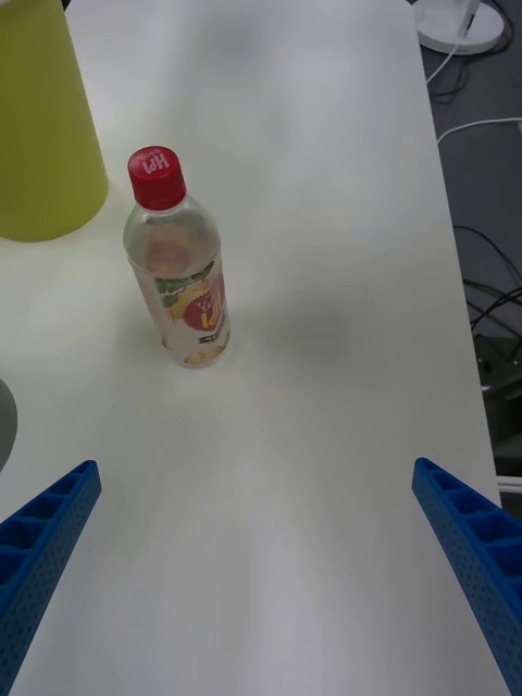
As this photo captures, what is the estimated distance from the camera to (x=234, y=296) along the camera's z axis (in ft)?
1.491

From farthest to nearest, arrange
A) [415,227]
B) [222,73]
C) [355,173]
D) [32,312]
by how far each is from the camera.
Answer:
[222,73], [355,173], [415,227], [32,312]

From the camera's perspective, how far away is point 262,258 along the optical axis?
47.8 cm

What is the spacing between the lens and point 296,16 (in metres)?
0.729

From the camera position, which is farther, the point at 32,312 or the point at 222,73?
the point at 222,73

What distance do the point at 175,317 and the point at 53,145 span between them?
232mm

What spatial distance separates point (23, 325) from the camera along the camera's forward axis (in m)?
0.439

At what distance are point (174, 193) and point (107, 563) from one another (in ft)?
0.930

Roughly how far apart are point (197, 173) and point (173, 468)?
0.372 meters

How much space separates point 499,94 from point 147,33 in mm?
1963

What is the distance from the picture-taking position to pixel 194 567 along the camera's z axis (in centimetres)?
33.4

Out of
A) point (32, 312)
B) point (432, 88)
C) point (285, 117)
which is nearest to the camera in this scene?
point (32, 312)

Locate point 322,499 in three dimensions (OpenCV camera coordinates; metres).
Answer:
(0.053, 0.125, 0.357)

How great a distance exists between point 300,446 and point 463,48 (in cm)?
252.2

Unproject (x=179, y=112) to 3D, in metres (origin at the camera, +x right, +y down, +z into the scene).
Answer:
(-0.113, -0.338, 0.604)

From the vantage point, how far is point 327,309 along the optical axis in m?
0.446

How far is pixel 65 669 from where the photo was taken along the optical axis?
303 mm

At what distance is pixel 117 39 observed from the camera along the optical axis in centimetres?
69.5

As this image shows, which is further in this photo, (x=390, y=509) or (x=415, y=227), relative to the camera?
(x=415, y=227)

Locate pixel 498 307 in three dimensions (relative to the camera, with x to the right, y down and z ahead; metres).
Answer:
(0.810, -0.146, 1.439)

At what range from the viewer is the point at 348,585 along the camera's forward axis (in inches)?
12.89

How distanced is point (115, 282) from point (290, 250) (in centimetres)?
19.7

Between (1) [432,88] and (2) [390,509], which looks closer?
(2) [390,509]
